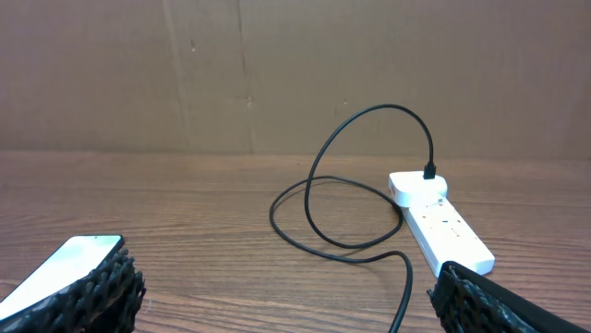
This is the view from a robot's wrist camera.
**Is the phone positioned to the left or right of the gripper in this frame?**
left

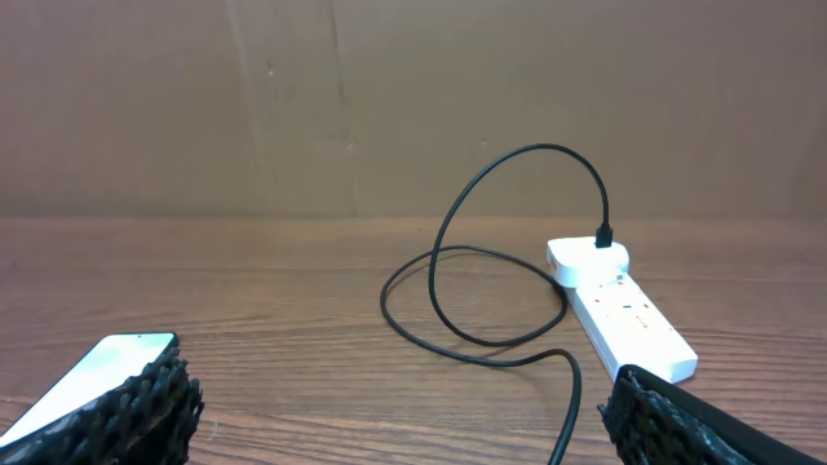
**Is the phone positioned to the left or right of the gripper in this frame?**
left

